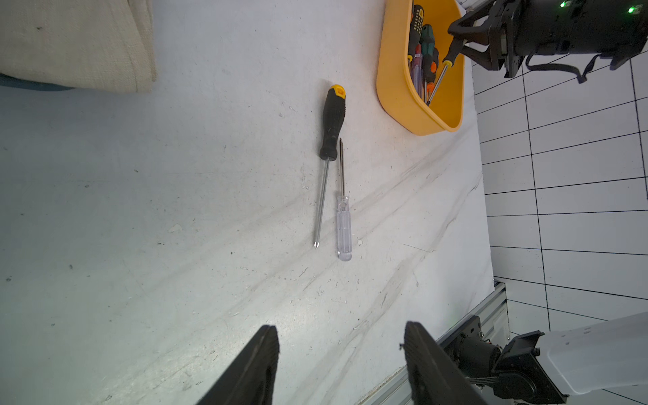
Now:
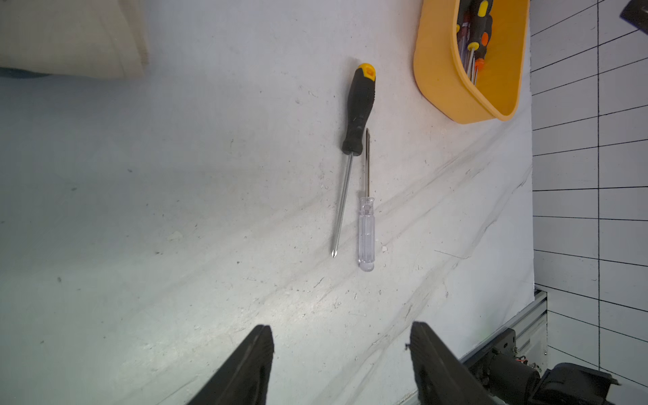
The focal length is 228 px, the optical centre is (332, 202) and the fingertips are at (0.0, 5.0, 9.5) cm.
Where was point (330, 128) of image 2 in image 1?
[309, 137]
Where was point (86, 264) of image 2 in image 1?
[95, 253]
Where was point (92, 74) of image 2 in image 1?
[111, 88]
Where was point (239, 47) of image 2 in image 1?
[230, 69]
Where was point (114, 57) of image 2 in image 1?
[131, 75]
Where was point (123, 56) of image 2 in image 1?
[138, 75]
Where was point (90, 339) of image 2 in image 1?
[98, 323]
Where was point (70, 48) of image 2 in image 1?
[97, 67]
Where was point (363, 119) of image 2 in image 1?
[336, 130]
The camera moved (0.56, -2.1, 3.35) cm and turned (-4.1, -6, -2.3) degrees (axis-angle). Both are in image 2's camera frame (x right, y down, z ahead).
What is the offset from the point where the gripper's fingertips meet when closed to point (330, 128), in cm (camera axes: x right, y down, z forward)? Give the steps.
Match in image 1: (309, 137)
Lens distortion: small
Corrected for the turn = (309, 137) rotated by (4.1, 6, 2.3) degrees = (336, 119)
Parallax in y = 119 - 128 = -9 px, too small to triangulate
Depth by eye ≈ 22.8 cm
Right of the camera ≈ -0.2 cm
Down from the camera ≈ -7.0 cm
Offset = (right, down, depth) - fingertips = (-0.2, -7.0, 22.8) - (0.0, 5.0, 9.5) = (-0.2, -12.0, 13.3) cm
Would closing now pinch that exact spot? no
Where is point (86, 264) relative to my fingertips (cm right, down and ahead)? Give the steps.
Match in image 1: (95, 253)
Lens distortion: small
Corrected for the turn = (95, 253) rotated by (4.1, 6, 2.3) degrees = (141, 224)
Parallax in x = 141 - 86 = 55 px
Pixels from centre = 141 - 332 = -191 px
Depth = (focal length × move right - pixels from centre × move ahead) / parallax = (228 × 0.56 - (-191) × 3.35) / 55 = (127.68 - (-639.85)) / 55 = 767.53 / 55 = 14.0 cm
Right of the camera ≈ -15.3 cm
Down from the camera ≈ 3.5 cm
Offset = (right, down, depth) - fingertips = (-15.3, 3.5, 14.0) - (0.0, 5.0, 9.5) = (-15.3, -1.5, 4.5) cm
Would closing now pinch that exact spot? no
